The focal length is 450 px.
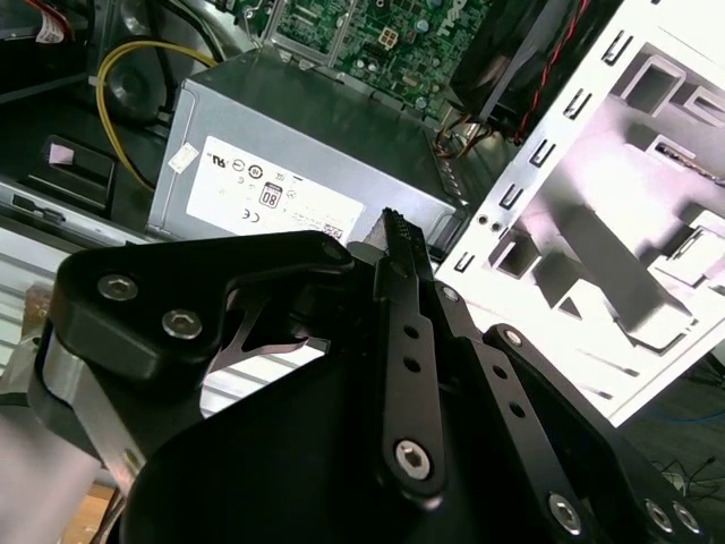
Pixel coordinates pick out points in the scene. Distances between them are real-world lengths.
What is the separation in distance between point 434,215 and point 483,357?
12.7 cm

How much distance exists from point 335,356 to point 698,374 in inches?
78.67

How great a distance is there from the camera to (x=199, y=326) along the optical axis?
0.077m

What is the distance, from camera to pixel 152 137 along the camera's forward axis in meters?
0.349

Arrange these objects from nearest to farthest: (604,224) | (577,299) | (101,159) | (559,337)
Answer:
1. (101,159)
2. (604,224)
3. (577,299)
4. (559,337)

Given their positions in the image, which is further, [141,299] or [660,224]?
[660,224]

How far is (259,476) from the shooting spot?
61 mm

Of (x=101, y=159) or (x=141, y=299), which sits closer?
(x=141, y=299)

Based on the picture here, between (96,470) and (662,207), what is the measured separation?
0.554m

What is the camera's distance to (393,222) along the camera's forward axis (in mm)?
159

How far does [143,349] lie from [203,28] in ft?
0.974

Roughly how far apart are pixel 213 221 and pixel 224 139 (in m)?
0.042

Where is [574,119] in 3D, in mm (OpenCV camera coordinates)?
(84, -59, 175)

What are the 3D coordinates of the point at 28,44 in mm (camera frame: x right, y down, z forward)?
(-190, -128, 253)

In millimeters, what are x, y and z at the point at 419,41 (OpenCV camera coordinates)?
(39, -154, 302)

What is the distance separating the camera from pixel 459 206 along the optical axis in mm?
216

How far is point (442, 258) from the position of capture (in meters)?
0.219

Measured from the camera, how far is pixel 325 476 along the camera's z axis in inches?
2.58

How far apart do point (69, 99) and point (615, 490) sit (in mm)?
393

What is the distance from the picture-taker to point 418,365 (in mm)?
86

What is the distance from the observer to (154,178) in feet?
1.002

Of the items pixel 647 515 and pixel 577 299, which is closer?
pixel 647 515

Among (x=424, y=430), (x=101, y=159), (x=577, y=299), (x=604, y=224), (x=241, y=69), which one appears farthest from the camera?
(x=577, y=299)
